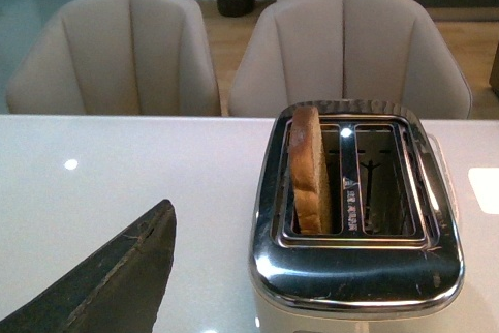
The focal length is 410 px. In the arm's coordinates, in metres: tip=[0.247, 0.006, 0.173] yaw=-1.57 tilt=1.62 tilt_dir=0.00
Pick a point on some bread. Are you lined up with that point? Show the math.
Bread: pixel (308, 170)
Going straight down, the gripper lands: below the image
Error right in the image ≈ -0.013 m
Error up in the image ≈ 0.188 m
Image right, in the arm's axes = (cos(yaw), sin(yaw)) = (cos(-1.57), sin(-1.57)) = (0.001, -1.000)
Image up, in the arm's axes = (-sin(yaw), cos(yaw)) = (1.000, 0.001)
Move = error right × image right + error up × image up = -0.013 × (0.001, -1.000) + 0.188 × (1.000, 0.001) = (0.188, 0.013) m
Target = tip + move = (0.247, 0.006) + (0.188, 0.013) = (0.435, 0.019) m
Length of the move = √(0.188² + 0.013²) = 0.188 m
Lined up (within 0.02 m)? 0.188 ≥ 0.02, so no
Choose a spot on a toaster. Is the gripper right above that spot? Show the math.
Toaster: pixel (356, 229)
Going straight down, the gripper lands: below the image
Error right in the image ≈ 0.021 m
Error up in the image ≈ 0.156 m
Image right, in the arm's axes = (cos(yaw), sin(yaw)) = (cos(-1.57), sin(-1.57)) = (0.001, -1.000)
Image up, in the arm's axes = (-sin(yaw), cos(yaw)) = (1.000, 0.001)
Move = error right × image right + error up × image up = 0.021 × (0.001, -1.000) + 0.156 × (1.000, 0.001) = (0.156, -0.021) m
Target = tip + move = (0.247, 0.006) + (0.156, -0.021) = (0.403, -0.015) m
Length of the move = √(0.156² + (-0.021)²) = 0.157 m
Lined up (within 0.02 m)? 0.157 ≥ 0.02, so no
